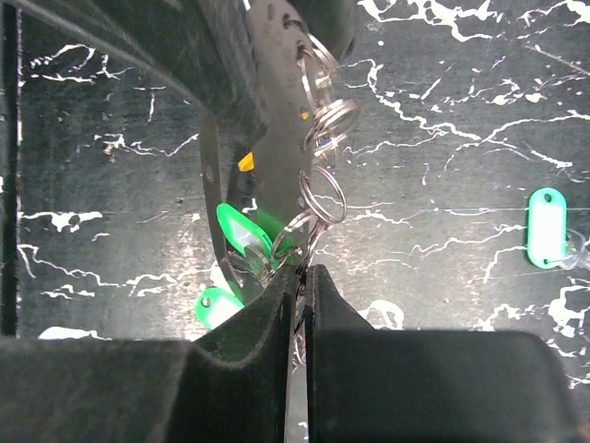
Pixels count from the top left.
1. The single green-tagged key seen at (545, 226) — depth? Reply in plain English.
23.0 cm from the camera.
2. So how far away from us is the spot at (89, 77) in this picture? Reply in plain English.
Maybe 23.6 cm.
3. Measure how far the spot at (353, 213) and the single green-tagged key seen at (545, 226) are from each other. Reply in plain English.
approx 11.7 cm
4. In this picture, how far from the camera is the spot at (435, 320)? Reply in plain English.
The spot at (435, 320) sits about 23.0 cm away.
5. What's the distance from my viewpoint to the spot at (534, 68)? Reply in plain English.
Maybe 24.0 cm.
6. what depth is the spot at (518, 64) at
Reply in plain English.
24.0 cm.
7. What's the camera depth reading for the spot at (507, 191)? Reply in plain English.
23.5 cm.
